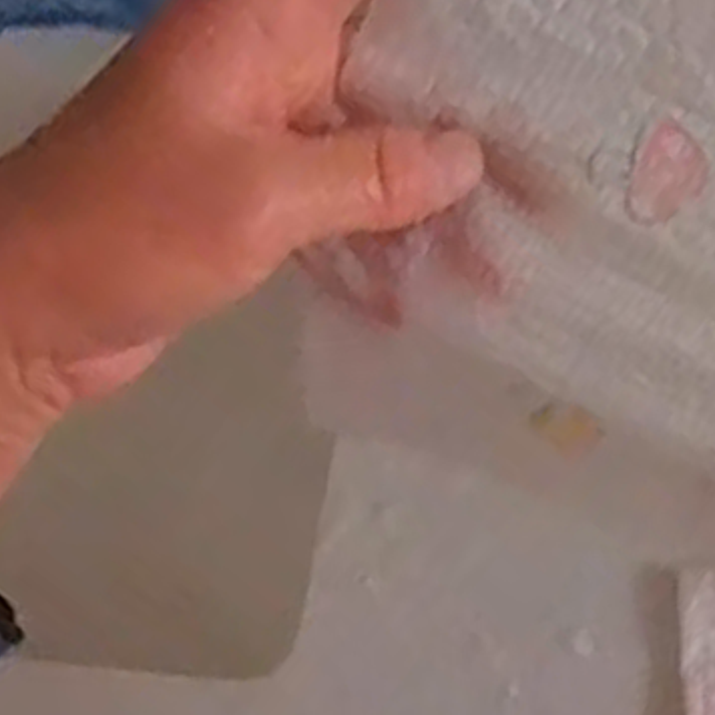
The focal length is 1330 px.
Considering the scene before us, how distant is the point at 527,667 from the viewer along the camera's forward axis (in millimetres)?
459

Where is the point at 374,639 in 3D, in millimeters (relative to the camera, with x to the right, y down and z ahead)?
(6, 101, 472)

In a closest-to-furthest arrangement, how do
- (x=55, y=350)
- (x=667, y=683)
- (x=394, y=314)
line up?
1. (x=55, y=350)
2. (x=394, y=314)
3. (x=667, y=683)

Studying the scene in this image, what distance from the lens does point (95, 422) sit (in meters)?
0.55

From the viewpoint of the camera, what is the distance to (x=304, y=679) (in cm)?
46.7

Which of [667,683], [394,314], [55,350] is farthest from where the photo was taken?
[667,683]

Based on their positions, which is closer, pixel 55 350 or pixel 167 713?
pixel 55 350

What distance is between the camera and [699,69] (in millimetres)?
303

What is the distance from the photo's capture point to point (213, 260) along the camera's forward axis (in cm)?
28.1

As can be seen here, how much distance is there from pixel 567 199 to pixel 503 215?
0.01m

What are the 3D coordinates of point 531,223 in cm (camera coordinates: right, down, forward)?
(4.0, -3.1, 30.7)

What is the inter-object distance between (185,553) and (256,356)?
0.09m

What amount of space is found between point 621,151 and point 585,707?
0.22 metres

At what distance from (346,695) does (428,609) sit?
0.04 m

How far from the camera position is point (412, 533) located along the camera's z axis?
48.9 cm

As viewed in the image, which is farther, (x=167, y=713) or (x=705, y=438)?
(x=167, y=713)

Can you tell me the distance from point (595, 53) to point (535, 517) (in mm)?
218

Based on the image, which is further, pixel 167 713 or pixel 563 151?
pixel 167 713

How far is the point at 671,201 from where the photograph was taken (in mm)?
303

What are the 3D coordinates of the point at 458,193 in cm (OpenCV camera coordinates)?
(2.3, -3.7, 30.8)

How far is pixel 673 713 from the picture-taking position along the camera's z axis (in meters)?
0.44

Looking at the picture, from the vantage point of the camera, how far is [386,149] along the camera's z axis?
29.8cm

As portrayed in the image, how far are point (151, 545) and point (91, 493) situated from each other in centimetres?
3.2
